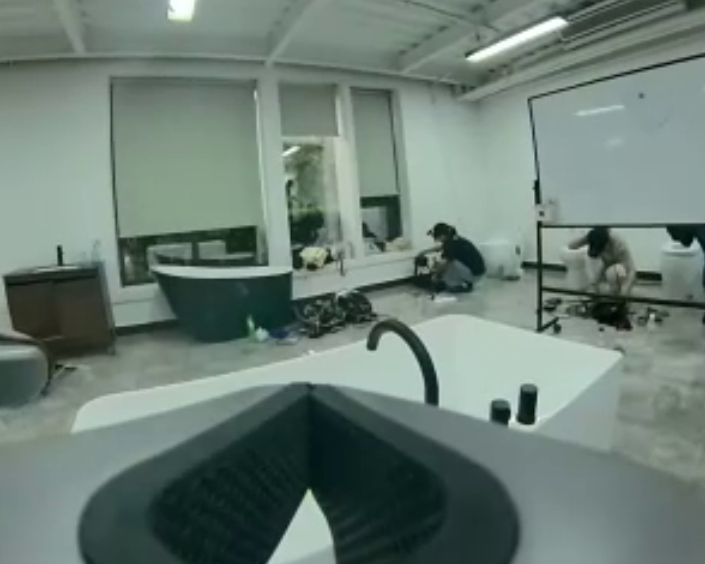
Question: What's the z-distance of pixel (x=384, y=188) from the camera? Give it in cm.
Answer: 423.7 centimetres.

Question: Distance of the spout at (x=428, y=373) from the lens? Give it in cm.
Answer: 59.7 centimetres.

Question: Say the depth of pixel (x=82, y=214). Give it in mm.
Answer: 2664 millimetres.

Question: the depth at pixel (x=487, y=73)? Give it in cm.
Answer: 420.7 centimetres.

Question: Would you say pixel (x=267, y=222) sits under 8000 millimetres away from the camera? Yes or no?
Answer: Yes.

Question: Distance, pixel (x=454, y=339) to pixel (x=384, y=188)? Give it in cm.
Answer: 306.5 centimetres.

